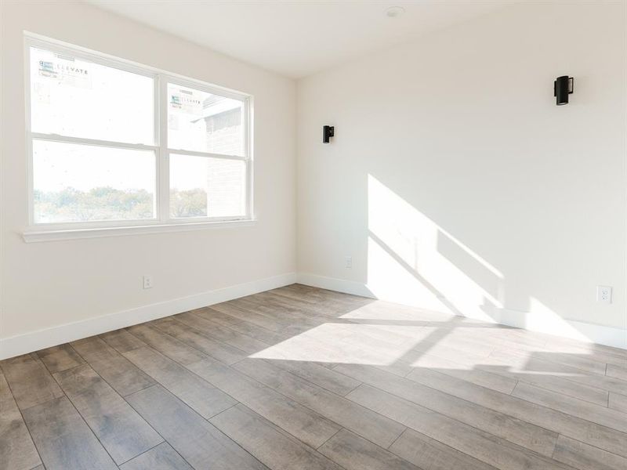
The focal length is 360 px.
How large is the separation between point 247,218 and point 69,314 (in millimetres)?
2067

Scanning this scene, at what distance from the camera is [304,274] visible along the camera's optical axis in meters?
4.85

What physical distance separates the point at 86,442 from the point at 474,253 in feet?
10.5

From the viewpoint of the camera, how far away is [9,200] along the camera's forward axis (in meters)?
2.56

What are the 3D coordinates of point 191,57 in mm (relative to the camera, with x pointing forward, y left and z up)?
(3596, 1233, 1796)

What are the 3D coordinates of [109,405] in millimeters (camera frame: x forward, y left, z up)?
(1979, 1137, -949)

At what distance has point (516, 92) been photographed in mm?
3041

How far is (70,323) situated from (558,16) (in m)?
4.60

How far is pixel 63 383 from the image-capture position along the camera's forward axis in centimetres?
222

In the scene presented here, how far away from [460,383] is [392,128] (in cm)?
266

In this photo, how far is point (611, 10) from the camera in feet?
8.54

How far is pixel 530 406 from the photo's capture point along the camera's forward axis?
1956 millimetres

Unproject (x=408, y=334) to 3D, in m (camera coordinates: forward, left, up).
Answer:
(3.01, -0.81, -0.85)

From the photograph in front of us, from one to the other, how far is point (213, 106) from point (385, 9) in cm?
202

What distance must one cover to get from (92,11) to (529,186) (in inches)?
154

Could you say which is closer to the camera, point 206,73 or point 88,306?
point 88,306

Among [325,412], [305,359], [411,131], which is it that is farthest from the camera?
[411,131]

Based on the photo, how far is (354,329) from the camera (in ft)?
10.3

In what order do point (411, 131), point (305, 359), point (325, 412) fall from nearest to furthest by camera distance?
point (325, 412)
point (305, 359)
point (411, 131)

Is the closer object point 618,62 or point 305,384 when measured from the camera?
point 305,384

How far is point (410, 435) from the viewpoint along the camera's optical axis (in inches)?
67.3

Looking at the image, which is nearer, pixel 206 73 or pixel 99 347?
pixel 99 347

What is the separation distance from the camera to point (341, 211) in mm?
4402
